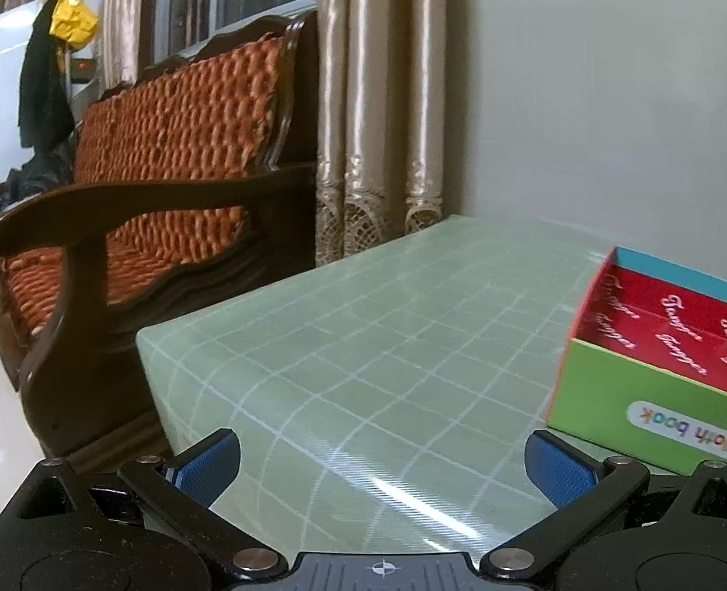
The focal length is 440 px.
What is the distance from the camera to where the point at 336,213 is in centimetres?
73.2

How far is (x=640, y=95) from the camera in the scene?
508 mm

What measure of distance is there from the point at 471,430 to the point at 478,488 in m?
0.045

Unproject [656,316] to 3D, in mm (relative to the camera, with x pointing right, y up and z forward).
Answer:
(291, -16, 365)

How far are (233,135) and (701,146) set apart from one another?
0.852m

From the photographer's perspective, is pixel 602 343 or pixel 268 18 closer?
pixel 602 343

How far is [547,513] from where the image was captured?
16.8 cm

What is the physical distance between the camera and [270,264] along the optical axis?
0.827 m

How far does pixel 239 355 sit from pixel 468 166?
590mm

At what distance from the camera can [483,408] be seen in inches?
9.76

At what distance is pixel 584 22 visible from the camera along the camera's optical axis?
525 millimetres

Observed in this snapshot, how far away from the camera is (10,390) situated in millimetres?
556

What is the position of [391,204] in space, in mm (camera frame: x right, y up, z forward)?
(47, 157, 744)

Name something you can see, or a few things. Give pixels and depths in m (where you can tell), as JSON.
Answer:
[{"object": "box", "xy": [677, 421], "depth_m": 0.177}, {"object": "wooden sofa", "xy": [163, 170]}]

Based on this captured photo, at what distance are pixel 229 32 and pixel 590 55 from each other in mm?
851

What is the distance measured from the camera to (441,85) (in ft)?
2.177

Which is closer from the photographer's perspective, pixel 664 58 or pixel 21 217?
pixel 21 217

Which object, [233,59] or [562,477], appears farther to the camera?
[233,59]
